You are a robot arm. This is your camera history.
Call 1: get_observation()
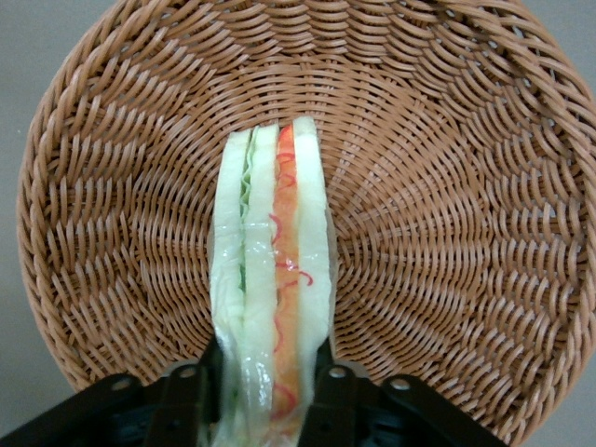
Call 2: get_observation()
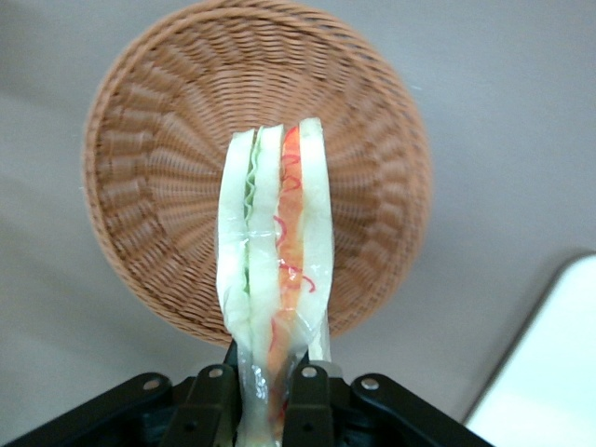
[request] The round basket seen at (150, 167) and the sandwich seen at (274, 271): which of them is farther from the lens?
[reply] The round basket.
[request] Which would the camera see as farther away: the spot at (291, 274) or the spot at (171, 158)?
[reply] The spot at (171, 158).
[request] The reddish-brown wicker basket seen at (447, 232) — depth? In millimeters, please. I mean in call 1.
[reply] 204 mm.
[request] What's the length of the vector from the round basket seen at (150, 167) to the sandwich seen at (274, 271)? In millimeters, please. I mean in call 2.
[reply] 256 mm.
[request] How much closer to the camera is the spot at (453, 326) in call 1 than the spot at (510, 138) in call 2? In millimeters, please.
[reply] 92 mm.
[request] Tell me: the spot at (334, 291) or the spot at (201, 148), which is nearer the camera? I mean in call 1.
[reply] The spot at (334, 291).
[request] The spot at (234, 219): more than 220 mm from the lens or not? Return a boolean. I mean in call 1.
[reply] False
